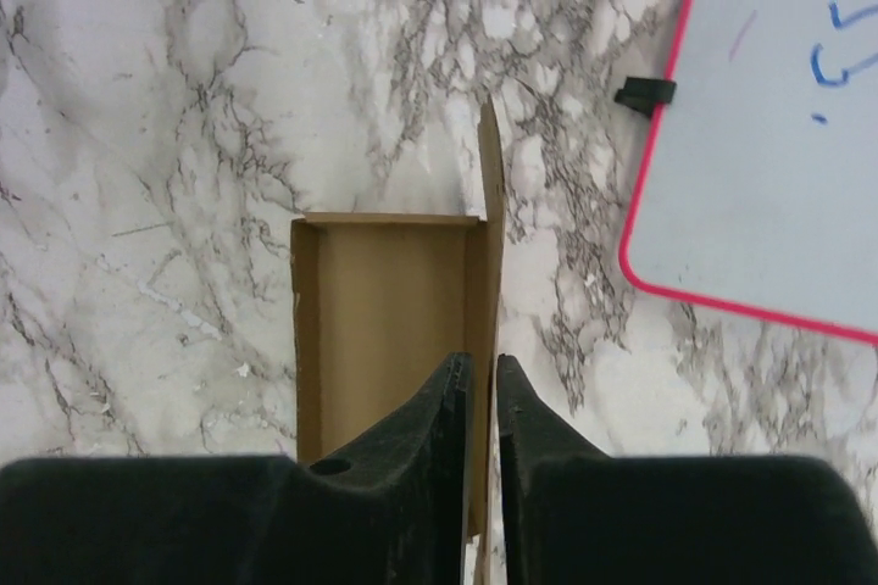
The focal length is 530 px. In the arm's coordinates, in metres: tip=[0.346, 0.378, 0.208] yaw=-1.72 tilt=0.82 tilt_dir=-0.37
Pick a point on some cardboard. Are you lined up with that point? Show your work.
Cardboard: pixel (394, 273)
Where the gripper would land, going straight down: (429, 305)
Error right in the image ~ -0.020 m
Error up in the image ~ 0.021 m
Image right, in the arm's axes = (cos(yaw), sin(yaw)) = (cos(-1.72), sin(-1.72)) = (-0.149, -0.989)
Image up, in the arm's axes = (-sin(yaw), cos(yaw)) = (0.989, -0.149)
Move = error right * image right + error up * image up = -0.020 * (-0.149, -0.989) + 0.021 * (0.989, -0.149) = (0.024, 0.017) m
Goal = tip + move = (0.346, 0.378) + (0.024, 0.017) = (0.370, 0.395) m
Length of the move = sqrt(0.024**2 + 0.017**2) = 0.029 m
Lined up (within 0.02 m)? 0.029 >= 0.02, so no
